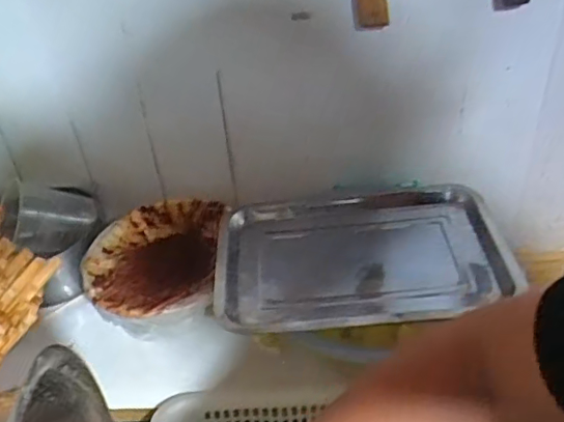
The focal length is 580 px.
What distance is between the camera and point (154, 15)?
64.1cm

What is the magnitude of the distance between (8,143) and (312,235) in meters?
0.432

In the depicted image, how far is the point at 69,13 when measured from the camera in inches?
25.33

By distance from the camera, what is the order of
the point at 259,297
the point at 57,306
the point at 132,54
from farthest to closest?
the point at 57,306 → the point at 132,54 → the point at 259,297

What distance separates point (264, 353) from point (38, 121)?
1.370 ft

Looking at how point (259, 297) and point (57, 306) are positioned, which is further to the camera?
point (57, 306)

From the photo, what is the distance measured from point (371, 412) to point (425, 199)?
0.392m

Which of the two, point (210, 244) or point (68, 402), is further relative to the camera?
point (210, 244)

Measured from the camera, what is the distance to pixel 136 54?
0.677 metres

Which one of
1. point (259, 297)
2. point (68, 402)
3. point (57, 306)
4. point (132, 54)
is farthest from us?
point (57, 306)

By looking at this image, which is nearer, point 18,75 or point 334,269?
point 334,269

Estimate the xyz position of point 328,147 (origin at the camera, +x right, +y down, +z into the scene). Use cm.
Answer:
(5.9, -8.1, 74.2)

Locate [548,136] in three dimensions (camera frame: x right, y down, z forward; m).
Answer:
(0.333, -0.093, 0.732)

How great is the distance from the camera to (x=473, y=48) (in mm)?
677

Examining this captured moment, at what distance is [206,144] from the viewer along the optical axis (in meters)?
0.763

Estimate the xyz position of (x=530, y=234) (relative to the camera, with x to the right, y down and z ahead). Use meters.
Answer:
(0.351, 0.034, 0.830)

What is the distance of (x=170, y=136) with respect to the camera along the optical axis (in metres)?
0.757

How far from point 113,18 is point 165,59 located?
0.238 feet

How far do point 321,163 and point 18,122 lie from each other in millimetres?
399

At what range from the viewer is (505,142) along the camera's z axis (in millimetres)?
742

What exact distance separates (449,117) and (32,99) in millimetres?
524

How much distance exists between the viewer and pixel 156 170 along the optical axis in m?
0.807

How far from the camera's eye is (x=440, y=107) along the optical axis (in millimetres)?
731
